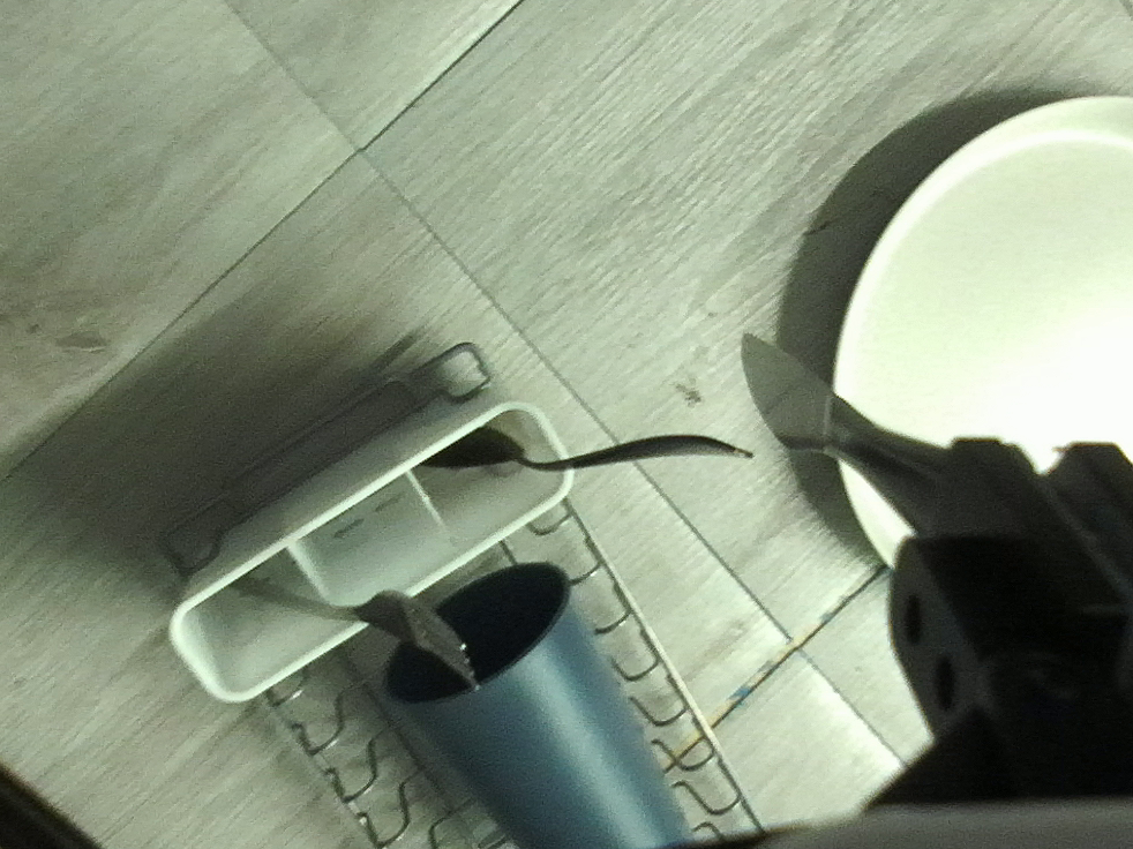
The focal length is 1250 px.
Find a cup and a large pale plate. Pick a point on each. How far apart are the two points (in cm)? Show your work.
Cup: at (533, 733), depth ~ 49.3 cm
Large pale plate: at (1079, 309), depth ~ 59.2 cm
Gap in the image plane ~ 31.9 cm
Depth gap = 59.2 - 49.3 = 9.9 cm
Total distance = sqrt(gap in the image plane**2 + depth gap**2) = sqrt(31.9**2 + 9.9**2) = 33.4 cm
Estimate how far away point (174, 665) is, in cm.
56.5
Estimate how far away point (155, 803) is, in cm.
58.0
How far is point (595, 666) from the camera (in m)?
0.51
